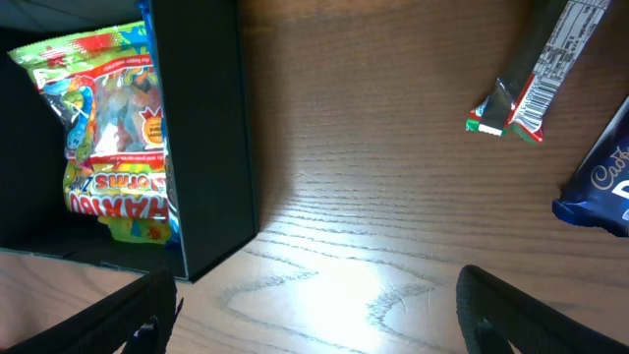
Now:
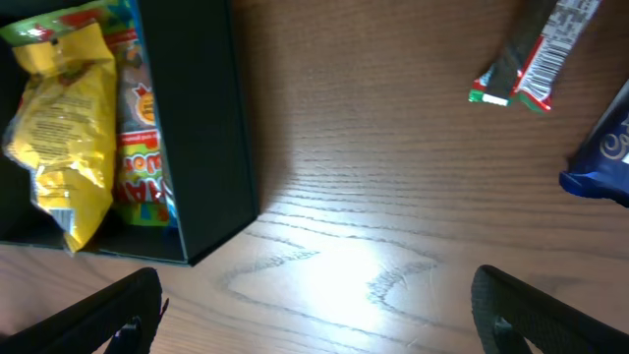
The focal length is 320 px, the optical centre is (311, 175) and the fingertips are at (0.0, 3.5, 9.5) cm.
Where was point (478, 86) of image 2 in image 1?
[474, 116]
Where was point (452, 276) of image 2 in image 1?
[450, 300]
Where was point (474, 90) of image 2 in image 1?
[470, 120]
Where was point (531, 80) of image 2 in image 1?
[523, 113]
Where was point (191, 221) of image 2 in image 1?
[193, 240]
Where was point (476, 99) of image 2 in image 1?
[472, 129]
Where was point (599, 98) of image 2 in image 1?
[588, 131]
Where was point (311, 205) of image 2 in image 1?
[311, 225]
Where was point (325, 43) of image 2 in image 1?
[328, 71]
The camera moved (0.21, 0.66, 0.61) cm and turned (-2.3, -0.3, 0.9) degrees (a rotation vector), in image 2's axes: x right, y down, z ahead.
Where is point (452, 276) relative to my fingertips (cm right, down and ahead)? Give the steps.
Match in image 1: (450, 300)
Lens distortion: small
Without the rotation = (450, 300) rotated by (2.3, 0.3, -0.9) degrees = (452, 284)
Parallax in y = 284 - 276 = 8 px, too small to triangulate
Estimated depth ≈ 21.3 cm
Right of the camera = (x - centre x) · depth / focal length = (452 - 311) · 21.3 / 320 = 9.4 cm
Down from the camera = (y - centre y) · depth / focal length = (276 - 175) · 21.3 / 320 = 6.7 cm
From the fingertips = (right, down, depth) - fingertips = (9.4, 6.7, 21.3) - (0.0, 3.5, 9.5) = (9.4, 3.2, 11.8) cm
Would the fingertips close on that exact spot? no
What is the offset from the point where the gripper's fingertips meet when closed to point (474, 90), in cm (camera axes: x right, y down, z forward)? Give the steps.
Match in image 1: (470, 120)
Lens distortion: small
Without the rotation = (470, 120) rotated by (2.3, 0.3, -0.9) degrees = (472, 104)
Parallax in y = 104 - 90 = 14 px
Pixels from centre = 104 - 175 = -71 px
Depth = (focal length · move down - pixels from centre · move ahead) / parallax = (320 · 0.66 - (-71) · 0.61) / 14 = (211.2 - (-43.31)) / 14 = 254.51 / 14 = 18.2 cm
Right of the camera = (x - centre x) · depth / focal length = (474 - 311) · 18.2 / 320 = 9.3 cm
Down from the camera = (y - centre y) · depth / focal length = (90 - 175) · 18.2 / 320 = -4.8 cm
From the fingertips = (right, down, depth) - fingertips = (9.3, -4.8, 18.2) - (0.0, 3.5, 9.5) = (9.3, -8.3, 8.7) cm
Would the fingertips close on that exact spot? no
